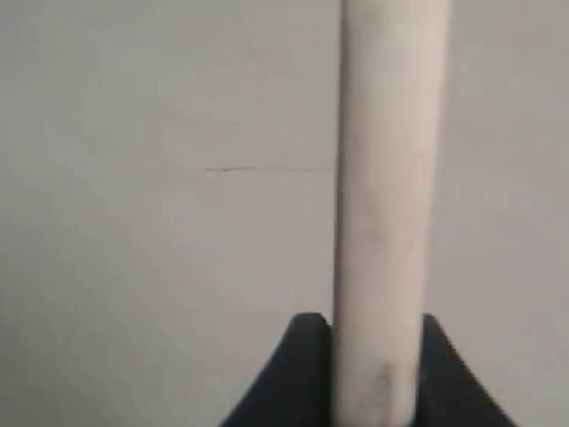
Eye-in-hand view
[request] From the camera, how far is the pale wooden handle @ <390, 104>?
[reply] 6.9 cm.
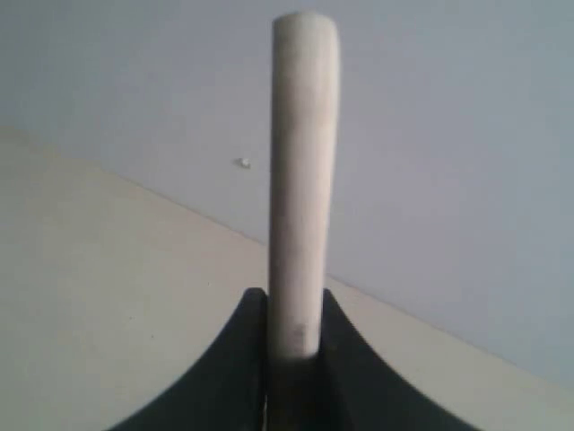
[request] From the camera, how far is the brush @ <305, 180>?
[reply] 7.8 cm.
